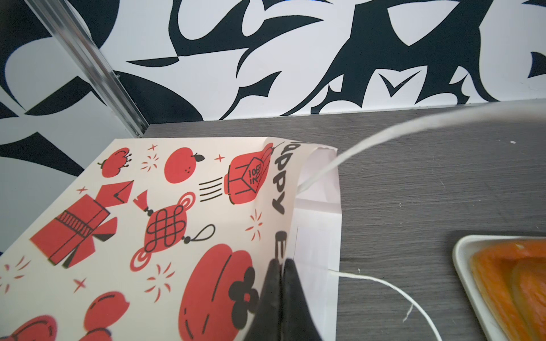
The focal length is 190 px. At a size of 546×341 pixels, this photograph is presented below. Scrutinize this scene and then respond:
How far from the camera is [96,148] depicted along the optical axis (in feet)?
1.238

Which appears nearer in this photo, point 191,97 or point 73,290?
point 73,290

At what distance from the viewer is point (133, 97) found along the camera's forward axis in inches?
16.86

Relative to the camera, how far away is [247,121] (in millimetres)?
425

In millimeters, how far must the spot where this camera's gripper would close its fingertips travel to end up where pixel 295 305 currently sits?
29

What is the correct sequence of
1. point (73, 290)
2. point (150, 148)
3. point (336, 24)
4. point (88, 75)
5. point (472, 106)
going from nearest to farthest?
point (73, 290), point (150, 148), point (336, 24), point (88, 75), point (472, 106)

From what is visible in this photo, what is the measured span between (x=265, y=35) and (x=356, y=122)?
0.238 m

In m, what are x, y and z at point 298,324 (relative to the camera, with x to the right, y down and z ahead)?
(0.006, 0.047, 0.060)

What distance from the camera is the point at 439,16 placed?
1.085 ft

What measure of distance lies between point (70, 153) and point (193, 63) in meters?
0.264

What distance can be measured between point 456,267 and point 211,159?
0.977 feet

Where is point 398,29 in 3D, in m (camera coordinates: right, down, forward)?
(0.216, -0.228, 0.344)

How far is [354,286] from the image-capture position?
0.219 metres

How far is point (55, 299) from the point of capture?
0.470 feet

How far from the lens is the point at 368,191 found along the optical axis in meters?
0.294

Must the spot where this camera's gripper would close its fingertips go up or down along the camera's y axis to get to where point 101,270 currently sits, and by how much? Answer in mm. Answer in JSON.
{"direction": "down", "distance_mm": 30}

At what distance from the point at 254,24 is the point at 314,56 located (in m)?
0.125

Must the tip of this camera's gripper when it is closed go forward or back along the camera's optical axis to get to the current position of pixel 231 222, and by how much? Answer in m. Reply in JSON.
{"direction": "forward", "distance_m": 0.071}

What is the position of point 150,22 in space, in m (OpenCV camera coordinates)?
(-0.226, -0.231, 0.330)

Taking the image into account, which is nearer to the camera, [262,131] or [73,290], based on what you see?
[73,290]

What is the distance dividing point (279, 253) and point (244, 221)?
0.239 ft

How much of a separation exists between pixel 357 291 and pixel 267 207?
16.1 centimetres

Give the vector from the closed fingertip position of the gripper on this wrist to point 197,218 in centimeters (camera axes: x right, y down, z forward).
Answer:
(-7.3, -0.5, 7.6)

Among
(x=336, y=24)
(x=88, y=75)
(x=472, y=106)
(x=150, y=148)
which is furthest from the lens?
(x=472, y=106)

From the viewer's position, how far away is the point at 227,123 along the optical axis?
16.63 inches

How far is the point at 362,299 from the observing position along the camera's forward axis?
0.691 ft

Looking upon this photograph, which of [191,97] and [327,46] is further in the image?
[191,97]
